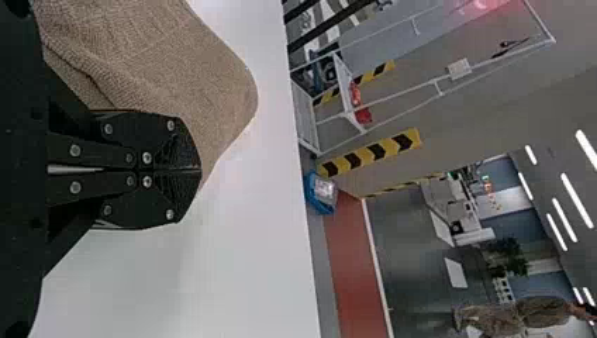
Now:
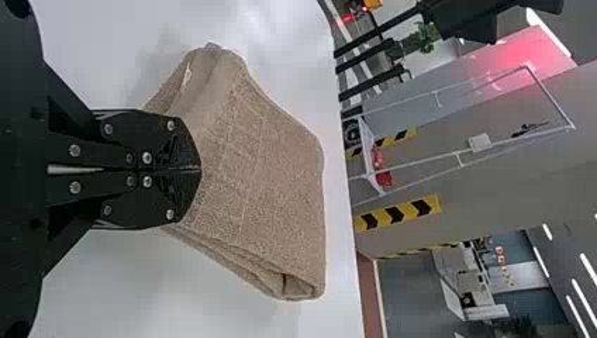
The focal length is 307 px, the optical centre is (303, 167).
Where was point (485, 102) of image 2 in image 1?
[465, 24]
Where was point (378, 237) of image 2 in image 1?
[363, 175]
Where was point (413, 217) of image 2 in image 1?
[395, 153]
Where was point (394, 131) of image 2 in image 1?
[373, 66]
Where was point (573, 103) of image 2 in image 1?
[556, 15]
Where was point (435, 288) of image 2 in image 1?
[425, 220]
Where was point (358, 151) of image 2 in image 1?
[336, 91]
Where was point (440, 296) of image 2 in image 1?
[430, 227]
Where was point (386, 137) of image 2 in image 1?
[364, 73]
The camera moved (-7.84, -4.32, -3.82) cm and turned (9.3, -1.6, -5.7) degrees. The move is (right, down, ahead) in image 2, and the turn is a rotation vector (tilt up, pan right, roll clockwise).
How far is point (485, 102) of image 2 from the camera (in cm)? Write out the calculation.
Same point in image 1: (465, 24)
Lens distortion: small
With the camera's turn undone = (465, 24) rotated by (-9.3, 1.6, 5.7) degrees = (477, 95)
Shift in x = 477 - 485 = -8 px, too small to triangulate
Depth: about 218.9 cm
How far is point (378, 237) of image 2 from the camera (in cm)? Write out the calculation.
Same point in image 1: (363, 175)
Lens distortion: small
With the camera's turn undone = (363, 175) rotated by (-9.3, 1.6, 5.7) degrees = (370, 232)
Shift in x = 370 - 378 = -8 px, too small to triangulate
Depth: about 242.9 cm
